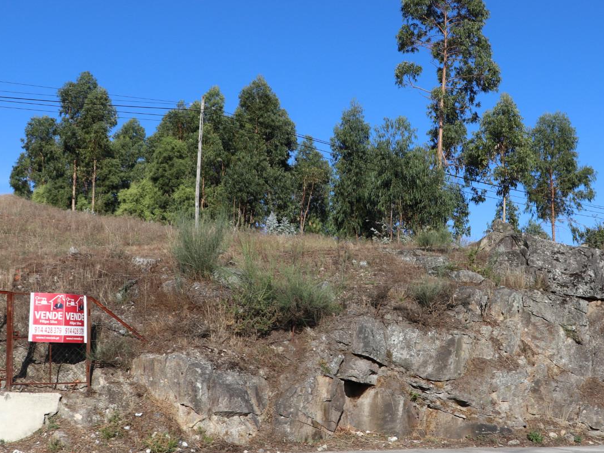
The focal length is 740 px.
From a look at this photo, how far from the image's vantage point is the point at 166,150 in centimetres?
5219

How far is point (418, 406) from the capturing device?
16083mm

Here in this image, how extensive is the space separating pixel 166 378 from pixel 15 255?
20.8 ft

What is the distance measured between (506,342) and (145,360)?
8.51m

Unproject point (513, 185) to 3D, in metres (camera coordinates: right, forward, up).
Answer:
(10.47, 35.74, 2.04)

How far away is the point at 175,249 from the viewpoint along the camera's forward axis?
18.1 metres

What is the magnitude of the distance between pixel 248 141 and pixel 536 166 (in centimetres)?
1773

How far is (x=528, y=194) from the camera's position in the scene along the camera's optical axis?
40131mm

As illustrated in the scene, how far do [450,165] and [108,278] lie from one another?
22567 mm

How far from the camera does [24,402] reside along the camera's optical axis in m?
13.6

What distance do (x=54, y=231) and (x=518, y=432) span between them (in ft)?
49.6

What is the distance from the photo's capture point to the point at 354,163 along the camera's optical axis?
34.7m

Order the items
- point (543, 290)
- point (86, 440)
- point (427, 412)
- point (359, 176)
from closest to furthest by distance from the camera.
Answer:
point (86, 440) → point (427, 412) → point (543, 290) → point (359, 176)

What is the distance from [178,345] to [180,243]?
3482 millimetres

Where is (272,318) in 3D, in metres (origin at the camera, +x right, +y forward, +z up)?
(-0.64, 16.47, -2.03)

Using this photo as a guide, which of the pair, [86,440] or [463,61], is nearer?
[86,440]

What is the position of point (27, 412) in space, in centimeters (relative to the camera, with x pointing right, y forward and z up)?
(-480, 1358, -329)

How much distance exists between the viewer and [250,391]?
14896 millimetres

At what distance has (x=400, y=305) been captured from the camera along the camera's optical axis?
1739 centimetres

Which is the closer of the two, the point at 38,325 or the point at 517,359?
the point at 38,325

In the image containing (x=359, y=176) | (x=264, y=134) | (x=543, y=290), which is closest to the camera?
(x=543, y=290)

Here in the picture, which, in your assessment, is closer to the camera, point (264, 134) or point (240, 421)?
point (240, 421)

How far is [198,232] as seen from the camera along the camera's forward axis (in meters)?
18.1
